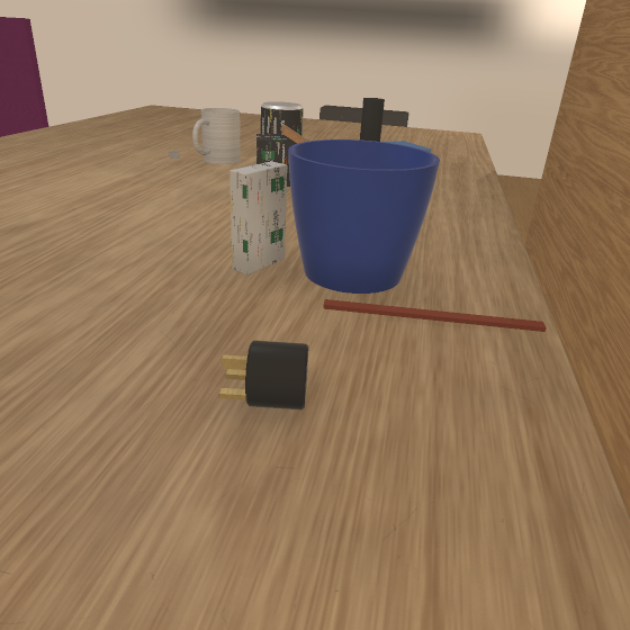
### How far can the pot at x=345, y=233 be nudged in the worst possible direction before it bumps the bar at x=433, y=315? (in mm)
roughly 26 mm

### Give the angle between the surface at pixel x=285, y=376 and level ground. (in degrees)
roughly 65°

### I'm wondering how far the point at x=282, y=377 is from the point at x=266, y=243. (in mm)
roughly 249 mm

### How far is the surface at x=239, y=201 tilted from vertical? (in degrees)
roughly 0°

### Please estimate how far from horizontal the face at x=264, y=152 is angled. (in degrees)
roughly 90°

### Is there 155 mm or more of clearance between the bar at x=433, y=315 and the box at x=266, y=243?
no

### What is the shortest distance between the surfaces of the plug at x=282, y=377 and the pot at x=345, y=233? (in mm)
roughly 153 mm

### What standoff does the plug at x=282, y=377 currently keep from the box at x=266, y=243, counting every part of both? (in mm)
roughly 189 mm

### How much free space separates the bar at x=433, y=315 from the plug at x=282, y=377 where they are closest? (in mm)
roughly 123 mm

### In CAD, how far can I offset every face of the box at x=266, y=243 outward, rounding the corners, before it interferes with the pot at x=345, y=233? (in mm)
roughly 9 mm

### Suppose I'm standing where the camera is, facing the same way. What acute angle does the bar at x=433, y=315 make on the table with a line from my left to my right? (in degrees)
roughly 7°

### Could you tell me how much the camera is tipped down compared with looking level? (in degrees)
roughly 28°

